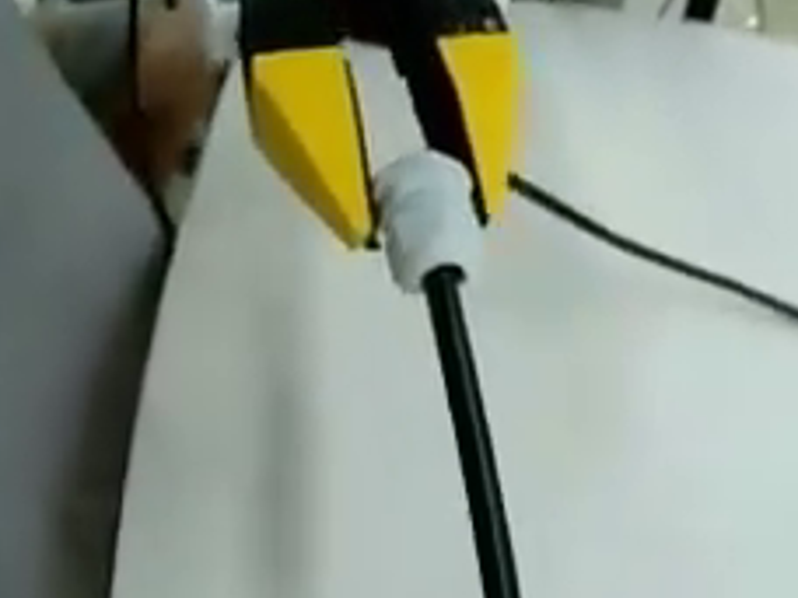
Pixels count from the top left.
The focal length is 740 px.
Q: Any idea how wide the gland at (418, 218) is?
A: 1.9 centimetres
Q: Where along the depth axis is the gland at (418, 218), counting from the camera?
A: 14.2 centimetres
